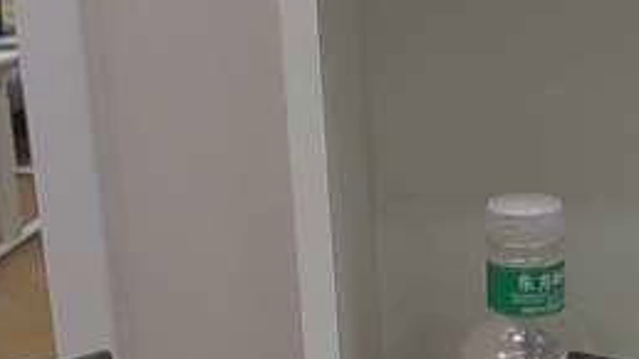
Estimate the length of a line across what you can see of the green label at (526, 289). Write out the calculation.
Actual span ≈ 3.7 cm
Edges: (489, 289), (563, 289)
Span in the image = 563 − 489 = 74 px
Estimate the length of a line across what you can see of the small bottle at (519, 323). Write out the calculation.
Actual span ≈ 3.8 cm
Edges: (484, 323), (560, 323)
Span in the image = 560 − 484 = 76 px
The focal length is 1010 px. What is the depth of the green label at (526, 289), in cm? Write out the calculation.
Depth = focal length × actual span ÷ span in the image = 1010 × 3.7 ÷ 74 = 50.5 cm
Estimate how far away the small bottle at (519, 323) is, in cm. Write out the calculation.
Depth = focal length × actual span ÷ span in the image = 1010 × 3.8 ÷ 76 = 50.5 cm
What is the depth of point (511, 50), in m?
0.693
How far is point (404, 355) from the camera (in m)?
0.753
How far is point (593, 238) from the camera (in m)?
0.717
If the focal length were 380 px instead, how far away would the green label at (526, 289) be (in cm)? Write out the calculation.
Depth = focal length × actual span ÷ span in the image = 380 × 3.7 ÷ 74 = 19.0 cm
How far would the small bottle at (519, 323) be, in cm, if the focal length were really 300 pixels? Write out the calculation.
Depth = focal length × actual span ÷ span in the image = 300 × 3.8 ÷ 76 = 15.0 cm
